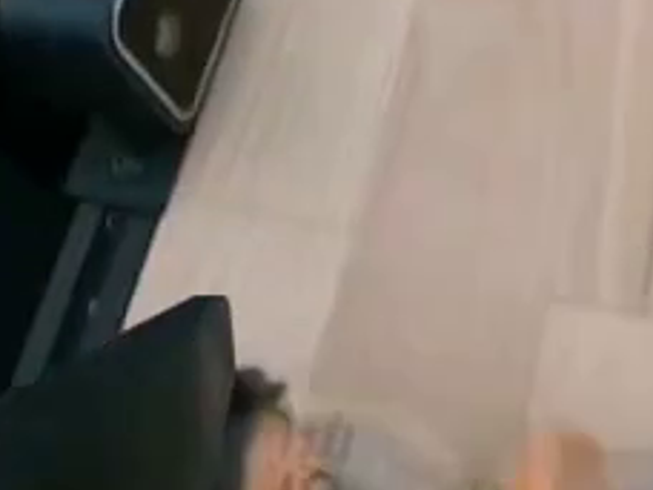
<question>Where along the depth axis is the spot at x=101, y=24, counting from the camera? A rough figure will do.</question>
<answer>174 millimetres</answer>
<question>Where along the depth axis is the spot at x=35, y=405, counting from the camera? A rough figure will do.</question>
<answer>79 millimetres</answer>
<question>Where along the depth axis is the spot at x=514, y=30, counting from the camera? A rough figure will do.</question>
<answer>218 millimetres</answer>
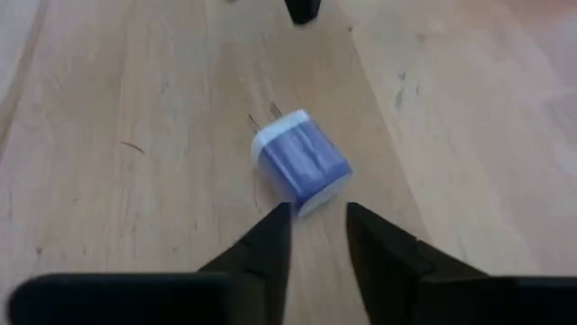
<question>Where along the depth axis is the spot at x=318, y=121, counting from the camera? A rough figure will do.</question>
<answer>159 millimetres</answer>
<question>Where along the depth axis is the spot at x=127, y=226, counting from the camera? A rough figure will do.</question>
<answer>122 millimetres</answer>
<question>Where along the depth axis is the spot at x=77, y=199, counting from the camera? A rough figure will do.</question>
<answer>125 millimetres</answer>
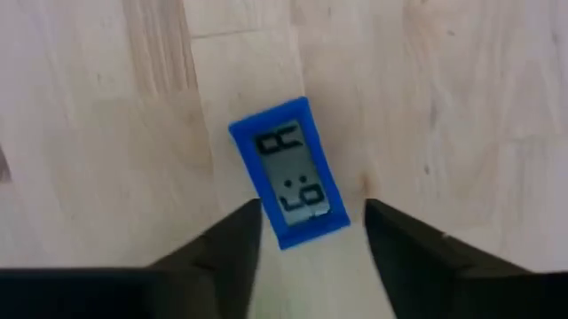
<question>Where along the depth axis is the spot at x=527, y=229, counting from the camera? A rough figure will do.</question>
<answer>152 millimetres</answer>
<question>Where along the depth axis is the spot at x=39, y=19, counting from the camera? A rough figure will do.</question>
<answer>117 millimetres</answer>
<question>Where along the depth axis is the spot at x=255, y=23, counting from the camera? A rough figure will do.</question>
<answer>122 millimetres</answer>
